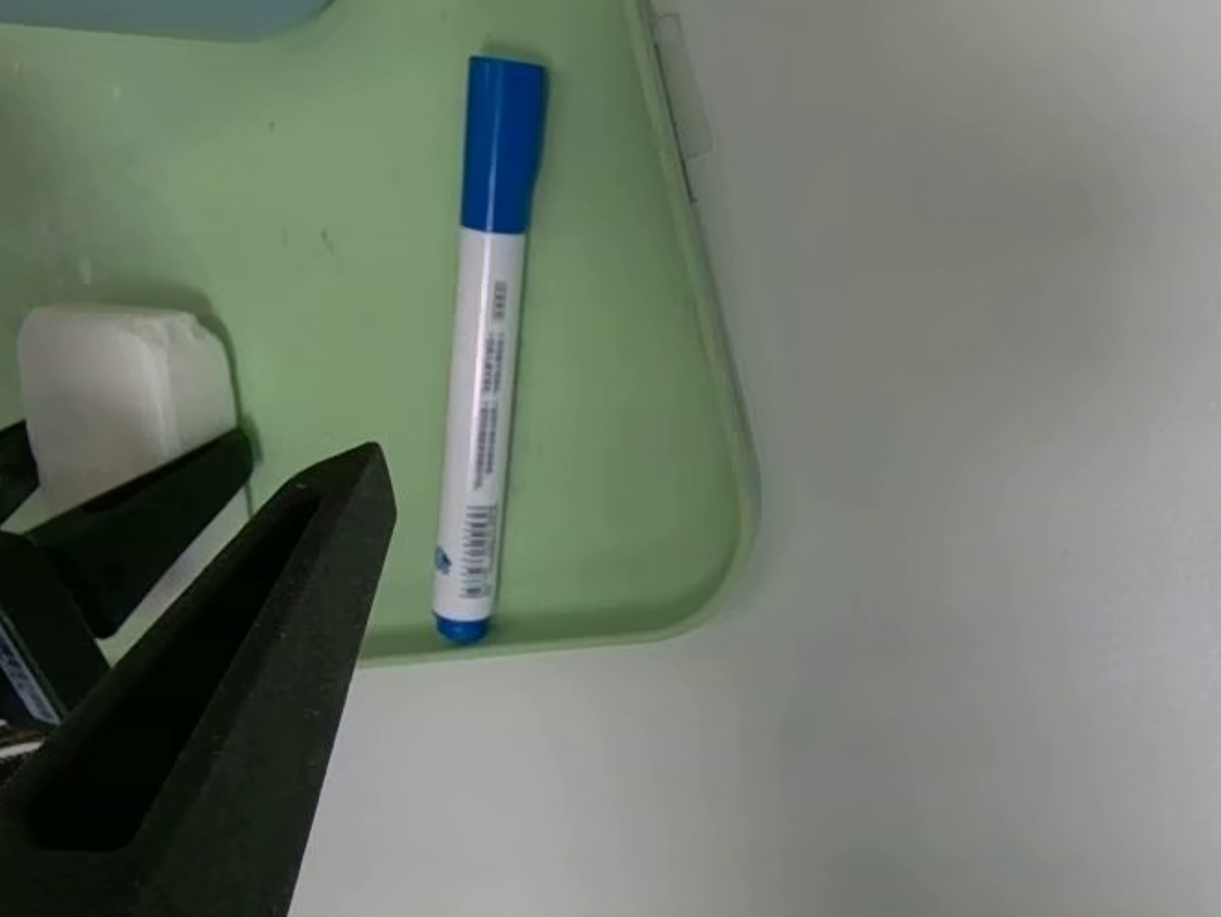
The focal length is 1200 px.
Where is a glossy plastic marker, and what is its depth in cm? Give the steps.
Pixel: (484, 353)
Edge pixels: (468, 645), (509, 58)
Apparent size = sqrt((509 - 468)^2 + (645 - 58)^2) = 588 px
Real size ≈ 14.5 cm
Distance = focal length * real size / apparent size = 1200 * 14.5 / 588 = 29.6 cm
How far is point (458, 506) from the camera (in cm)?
30.2
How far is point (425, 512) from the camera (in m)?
0.33
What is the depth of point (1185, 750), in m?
0.26
